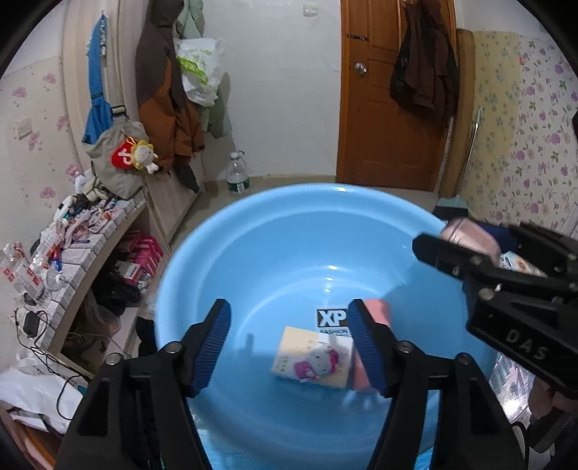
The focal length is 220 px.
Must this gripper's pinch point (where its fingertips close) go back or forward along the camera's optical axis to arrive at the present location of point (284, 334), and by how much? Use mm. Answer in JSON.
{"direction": "forward", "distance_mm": 52}

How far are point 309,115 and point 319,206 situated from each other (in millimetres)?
1318

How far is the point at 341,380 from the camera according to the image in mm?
149

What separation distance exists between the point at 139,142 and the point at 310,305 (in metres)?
0.828

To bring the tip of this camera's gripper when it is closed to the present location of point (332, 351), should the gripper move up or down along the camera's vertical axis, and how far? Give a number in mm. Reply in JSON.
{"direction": "down", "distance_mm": 53}

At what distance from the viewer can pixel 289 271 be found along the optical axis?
25.2 cm

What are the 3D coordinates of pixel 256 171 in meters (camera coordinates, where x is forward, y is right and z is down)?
(1.559, -0.232, -0.535)

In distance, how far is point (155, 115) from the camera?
2.133 feet

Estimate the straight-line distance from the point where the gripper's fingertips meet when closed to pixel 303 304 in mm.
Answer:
107

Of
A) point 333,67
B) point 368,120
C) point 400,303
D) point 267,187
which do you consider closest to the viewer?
point 400,303

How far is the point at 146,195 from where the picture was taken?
83.0 cm

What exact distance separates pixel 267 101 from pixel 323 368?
1.477 m

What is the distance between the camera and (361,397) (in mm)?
149

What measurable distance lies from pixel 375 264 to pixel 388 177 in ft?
5.159

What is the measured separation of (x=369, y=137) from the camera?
1350 mm

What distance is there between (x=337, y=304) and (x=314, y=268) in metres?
0.052

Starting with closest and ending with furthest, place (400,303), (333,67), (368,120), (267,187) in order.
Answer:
(400,303), (333,67), (368,120), (267,187)

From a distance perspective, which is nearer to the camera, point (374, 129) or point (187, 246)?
point (187, 246)

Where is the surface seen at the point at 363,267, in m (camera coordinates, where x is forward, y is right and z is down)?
(0.248, 0.087, 0.026)

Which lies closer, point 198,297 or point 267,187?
point 198,297

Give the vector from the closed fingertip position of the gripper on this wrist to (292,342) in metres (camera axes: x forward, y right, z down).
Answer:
(0.046, 0.004, 0.048)

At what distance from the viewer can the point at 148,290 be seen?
2.801 feet

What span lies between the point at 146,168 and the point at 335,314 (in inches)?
32.42

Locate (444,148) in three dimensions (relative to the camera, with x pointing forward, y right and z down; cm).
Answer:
(131.8, 124.3, -76.9)

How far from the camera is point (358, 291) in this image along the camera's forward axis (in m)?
0.240

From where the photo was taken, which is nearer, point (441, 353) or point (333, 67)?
point (441, 353)

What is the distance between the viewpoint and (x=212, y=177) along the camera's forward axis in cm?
157.1
